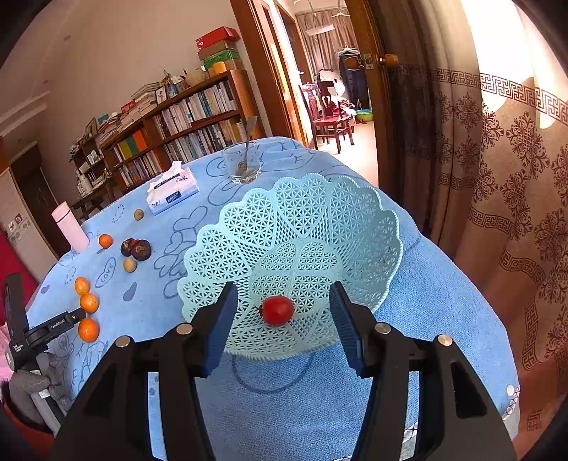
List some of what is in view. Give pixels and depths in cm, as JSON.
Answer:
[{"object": "red tomato", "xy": [277, 310], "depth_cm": 17.9}, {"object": "basket", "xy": [354, 220], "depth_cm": 22.6}]

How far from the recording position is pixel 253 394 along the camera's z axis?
14.0 centimetres

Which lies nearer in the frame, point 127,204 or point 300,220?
point 300,220

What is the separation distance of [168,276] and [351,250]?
0.812 feet

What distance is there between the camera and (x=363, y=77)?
3284 millimetres

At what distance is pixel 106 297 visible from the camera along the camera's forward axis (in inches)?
10.90

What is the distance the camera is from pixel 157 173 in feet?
5.427

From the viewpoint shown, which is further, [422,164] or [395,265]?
[422,164]

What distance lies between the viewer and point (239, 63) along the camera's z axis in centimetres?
106.7

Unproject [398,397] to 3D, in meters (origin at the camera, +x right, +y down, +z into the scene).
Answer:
(0.033, 0.047, 0.042)

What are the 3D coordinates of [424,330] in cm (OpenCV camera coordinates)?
(11.4, 7.8, 13.4)

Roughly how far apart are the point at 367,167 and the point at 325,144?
101.7cm

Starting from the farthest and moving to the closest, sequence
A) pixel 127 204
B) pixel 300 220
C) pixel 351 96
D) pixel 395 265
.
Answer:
1. pixel 351 96
2. pixel 127 204
3. pixel 300 220
4. pixel 395 265

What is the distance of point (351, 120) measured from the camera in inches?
111.90

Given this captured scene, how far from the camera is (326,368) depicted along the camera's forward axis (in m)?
0.143

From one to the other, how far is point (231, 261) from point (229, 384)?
14.2 centimetres

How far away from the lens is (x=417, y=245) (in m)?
0.184

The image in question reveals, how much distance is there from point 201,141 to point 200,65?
557 mm
